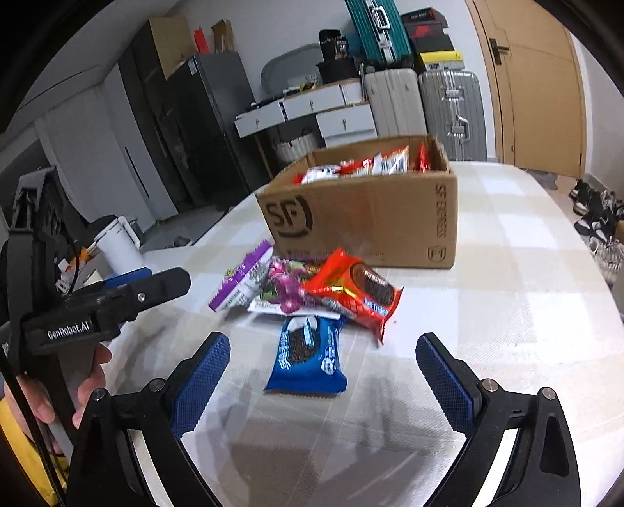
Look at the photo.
[request] How far back from the lens is the spot at pixel 187,446?
[reply] 0.16 meters
[request] How far off is the spot at pixel 445,142 from whoever took this picture?
[reply] 1.14 meters
[request] What depth would a depth sensor at the camera report for the spot at pixel 158,243?
[reply] 2.37 meters
[request] Could you tell me how far apart the spot at pixel 435,380 and the spot at pixel 152,317 really are?
[reply] 0.44 meters
[request] depth from camera for the spot at pixel 152,317
[reply] 0.34 meters
[request] Give me the depth of the spot at pixel 435,380.
[reply] 0.09 meters
[request] In this image, which is closer: the spot at pixel 216,218 or the spot at pixel 367,232?
[reply] The spot at pixel 367,232
